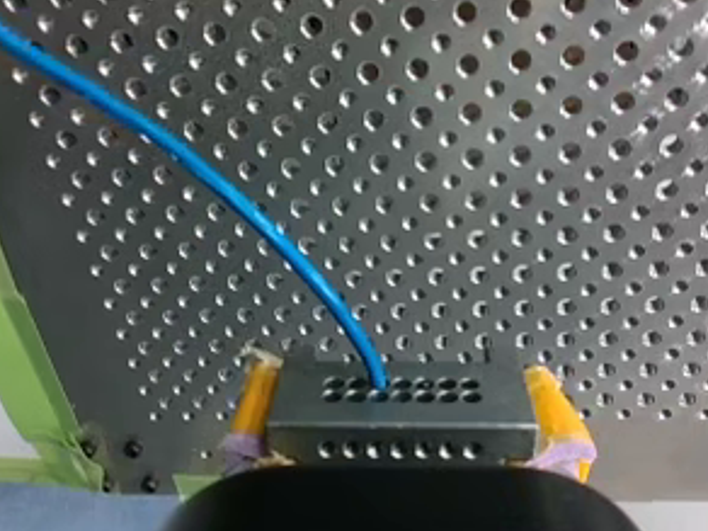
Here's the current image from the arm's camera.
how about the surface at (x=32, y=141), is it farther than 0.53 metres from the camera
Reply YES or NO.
NO
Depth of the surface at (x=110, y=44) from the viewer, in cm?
around 30.9 centimetres
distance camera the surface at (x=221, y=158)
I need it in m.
around 0.329 metres
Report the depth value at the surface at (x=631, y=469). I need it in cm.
around 39.2 centimetres
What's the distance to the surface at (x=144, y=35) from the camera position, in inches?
around 12.0 inches
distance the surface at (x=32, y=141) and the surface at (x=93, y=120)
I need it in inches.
around 1.3 inches
